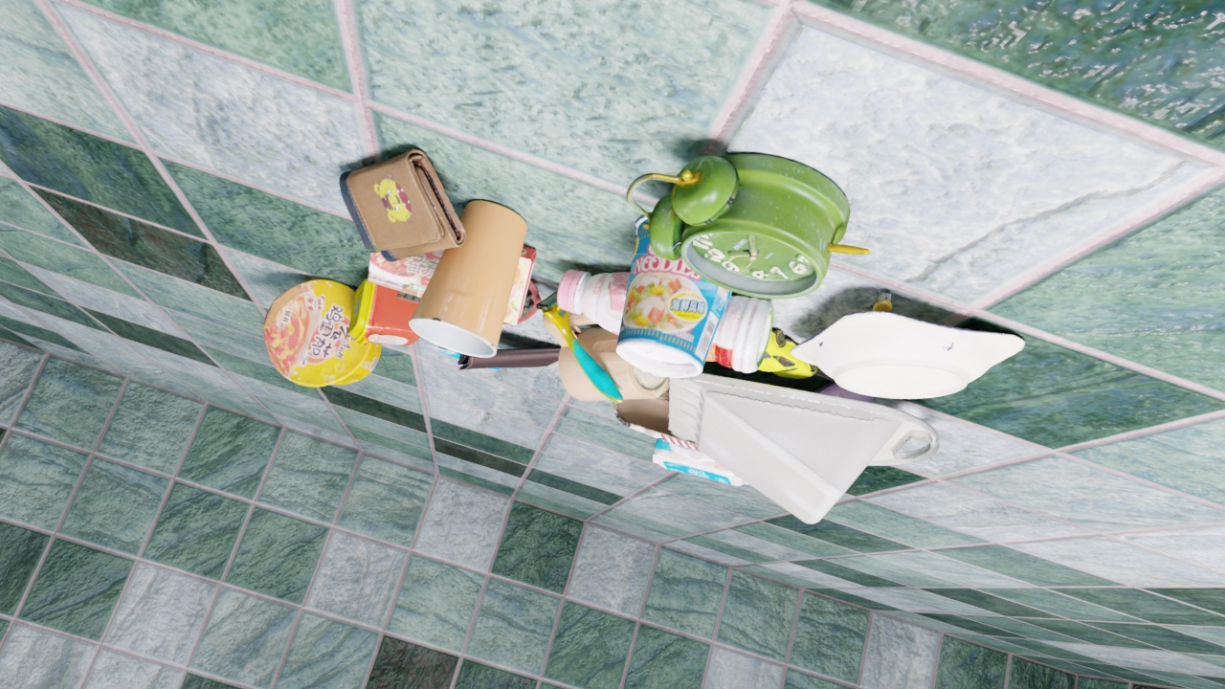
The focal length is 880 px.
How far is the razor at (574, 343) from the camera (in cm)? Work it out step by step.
Opposite edges: (545, 298), (615, 402)
True size parallel to the image plane: about 12.9 cm
Size in pixels = sqrt((615 - 545)^2 + (402 - 298)^2) = 125 px
Depth = focal length * true size / size in pixels = 880 * 12.9 / 125 = 90.8 cm
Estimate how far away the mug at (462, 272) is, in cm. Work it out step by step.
Opposite edges: (498, 203), (447, 348)
True size parallel to the image plane: about 13.5 cm
Size in pixels = sqrt((498 - 447)^2 + (348 - 203)^2) = 154 px
Depth = focal length * true size / size in pixels = 880 * 13.5 / 154 = 77.1 cm
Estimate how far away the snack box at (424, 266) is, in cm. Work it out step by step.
Opposite edges: (367, 278), (531, 278)
True size parallel to the image plane: about 15.7 cm
Size in pixels = 531 - 367 = 164 px
Depth = focal length * true size / size in pixels = 880 * 15.7 / 164 = 84.2 cm
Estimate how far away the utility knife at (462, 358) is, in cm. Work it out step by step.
Opposite edges: (435, 350), (503, 367)
True size parallel to the image plane: about 9.3 cm
Size in pixels = sqrt((503 - 435)^2 + (367 - 350)^2) = 70 px
Depth = focal length * true size / size in pixels = 880 * 9.3 / 70 = 116.9 cm
